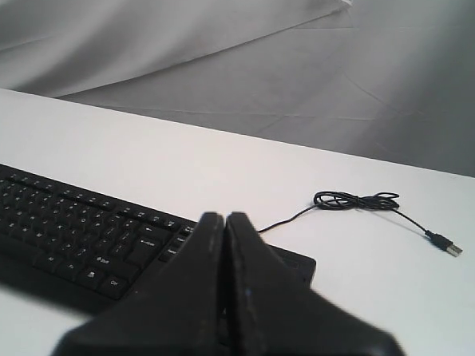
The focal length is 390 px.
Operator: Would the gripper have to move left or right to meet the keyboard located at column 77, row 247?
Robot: Left.
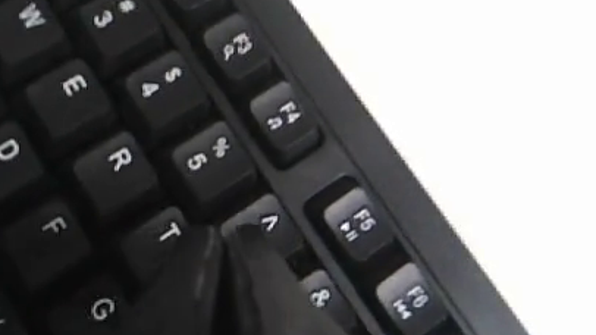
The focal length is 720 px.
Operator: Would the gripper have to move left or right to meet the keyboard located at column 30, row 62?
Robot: Left.
